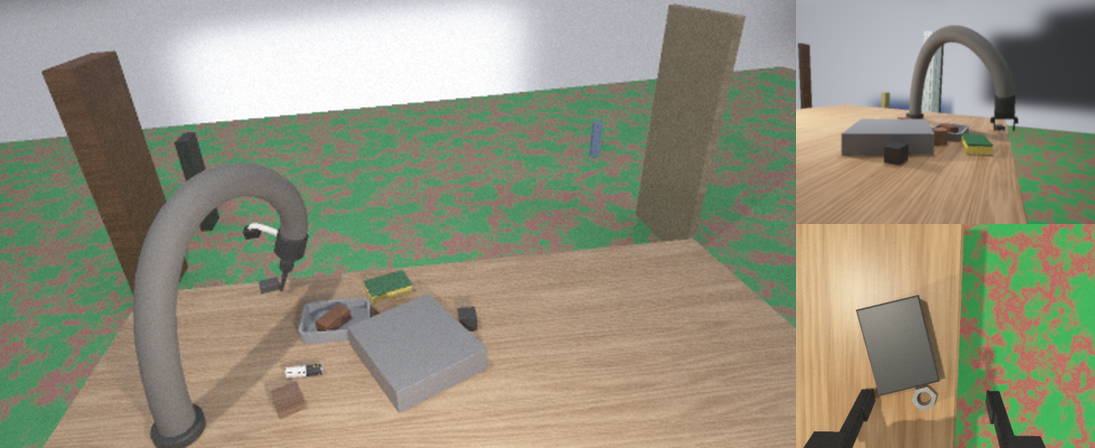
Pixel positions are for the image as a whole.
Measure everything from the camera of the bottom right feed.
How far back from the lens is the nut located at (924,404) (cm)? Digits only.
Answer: 14.1
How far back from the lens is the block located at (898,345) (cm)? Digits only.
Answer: 12.3
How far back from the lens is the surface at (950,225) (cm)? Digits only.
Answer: 14.1
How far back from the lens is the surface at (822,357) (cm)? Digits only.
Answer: 13.8
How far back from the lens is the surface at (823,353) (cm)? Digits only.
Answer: 13.8
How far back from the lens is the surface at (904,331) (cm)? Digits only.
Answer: 12.3
